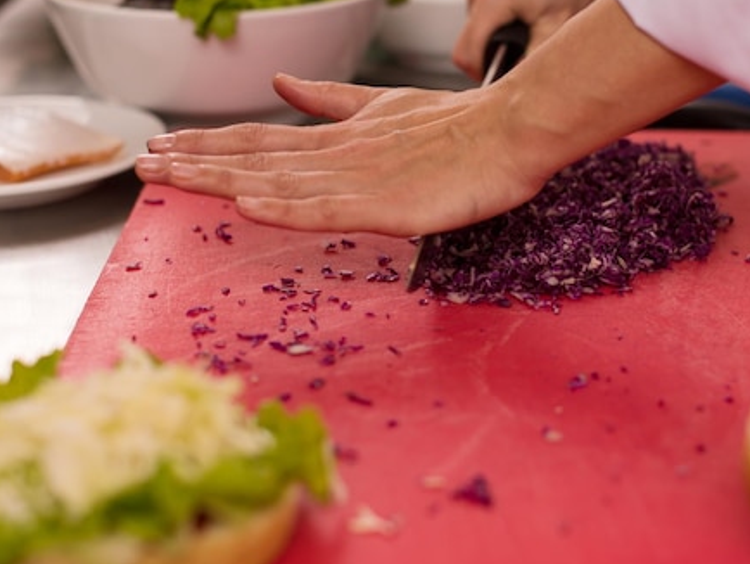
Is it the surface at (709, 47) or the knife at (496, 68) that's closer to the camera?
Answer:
the surface at (709, 47)
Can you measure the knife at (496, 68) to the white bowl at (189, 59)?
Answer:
18.5 centimetres
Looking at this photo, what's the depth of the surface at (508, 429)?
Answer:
70.5 centimetres
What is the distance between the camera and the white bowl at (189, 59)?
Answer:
101.1 centimetres
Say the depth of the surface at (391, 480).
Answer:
67.8 centimetres
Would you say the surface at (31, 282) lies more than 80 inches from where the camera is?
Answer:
no
